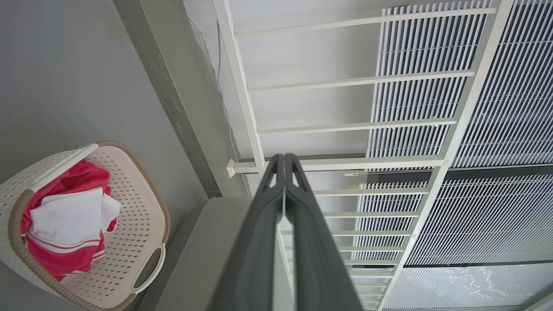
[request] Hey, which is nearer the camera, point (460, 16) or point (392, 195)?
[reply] Point (460, 16), it seems.
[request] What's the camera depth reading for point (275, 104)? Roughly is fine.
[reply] It's about 106cm away.
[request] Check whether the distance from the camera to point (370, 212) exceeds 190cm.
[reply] No.
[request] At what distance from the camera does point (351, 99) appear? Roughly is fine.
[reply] Point (351, 99) sits about 101cm away.
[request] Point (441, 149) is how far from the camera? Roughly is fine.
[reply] 89cm or so.
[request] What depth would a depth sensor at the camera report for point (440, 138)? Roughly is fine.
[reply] About 87cm from the camera.
